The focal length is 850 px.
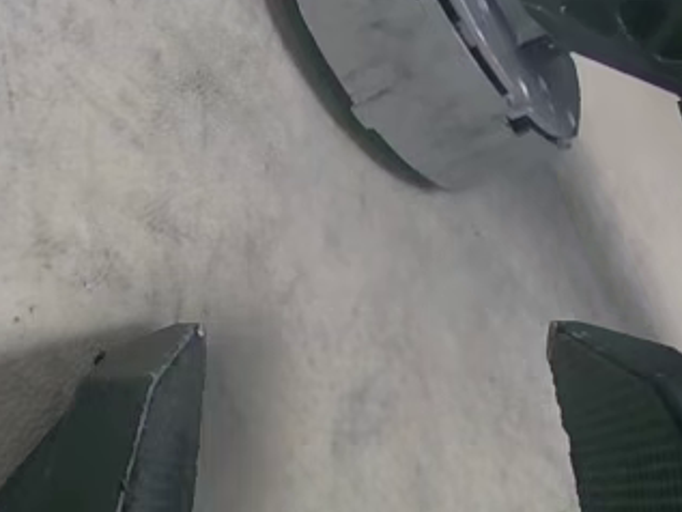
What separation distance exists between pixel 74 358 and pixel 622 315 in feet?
0.764

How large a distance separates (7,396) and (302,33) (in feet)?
0.336

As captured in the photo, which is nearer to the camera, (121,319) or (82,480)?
(82,480)

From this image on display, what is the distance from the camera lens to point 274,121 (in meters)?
0.146

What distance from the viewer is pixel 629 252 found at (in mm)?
326

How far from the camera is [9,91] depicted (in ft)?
0.332

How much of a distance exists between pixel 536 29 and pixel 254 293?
8.1 cm

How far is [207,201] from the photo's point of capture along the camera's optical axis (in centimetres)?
12.5

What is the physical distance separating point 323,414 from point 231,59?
0.061 m

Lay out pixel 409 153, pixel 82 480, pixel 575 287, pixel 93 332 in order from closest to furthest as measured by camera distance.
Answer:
pixel 82 480, pixel 93 332, pixel 409 153, pixel 575 287

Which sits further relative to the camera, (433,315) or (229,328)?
(433,315)

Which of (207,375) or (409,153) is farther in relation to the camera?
(409,153)

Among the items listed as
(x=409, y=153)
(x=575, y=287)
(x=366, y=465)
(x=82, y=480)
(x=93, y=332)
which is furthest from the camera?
(x=575, y=287)

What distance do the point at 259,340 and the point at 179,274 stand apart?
17mm

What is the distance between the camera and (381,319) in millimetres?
164

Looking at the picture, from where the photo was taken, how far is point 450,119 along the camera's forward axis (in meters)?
0.164

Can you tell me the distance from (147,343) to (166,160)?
32 mm

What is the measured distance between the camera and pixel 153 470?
0.081 m

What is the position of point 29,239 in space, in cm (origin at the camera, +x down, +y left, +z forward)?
(-0.2, 3.6, 9.6)

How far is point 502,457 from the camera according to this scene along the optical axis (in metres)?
0.183

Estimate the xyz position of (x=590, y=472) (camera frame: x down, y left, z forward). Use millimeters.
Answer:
(25, -29, 100)

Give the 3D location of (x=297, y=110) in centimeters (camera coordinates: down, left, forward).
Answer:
(-2.6, 0.8, 15.5)

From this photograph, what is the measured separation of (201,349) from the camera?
0.110 metres
